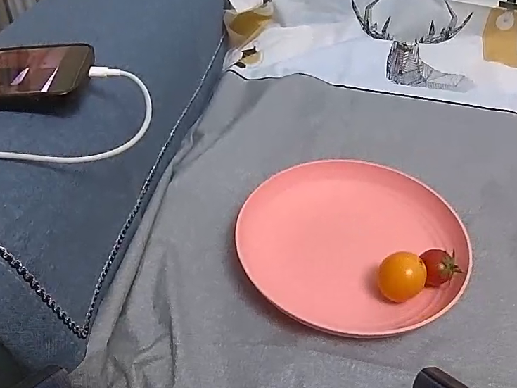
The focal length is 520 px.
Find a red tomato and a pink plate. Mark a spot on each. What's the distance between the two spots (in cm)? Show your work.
Red tomato: at (441, 265), depth ≈ 39.7 cm
Pink plate: at (316, 229), depth ≈ 45.4 cm
Gap across the image ≈ 9.9 cm
Depth gap = 45.4 − 39.7 = 5.7 cm
Straight-line distance = √(gap across the image² + depth gap²) = √(9.9² + 5.7²) = 11.4 cm
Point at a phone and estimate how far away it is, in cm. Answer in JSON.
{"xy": [11, 77], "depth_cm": 33.9}
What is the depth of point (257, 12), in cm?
69.1
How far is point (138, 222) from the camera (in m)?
0.448
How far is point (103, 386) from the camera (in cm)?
34.7
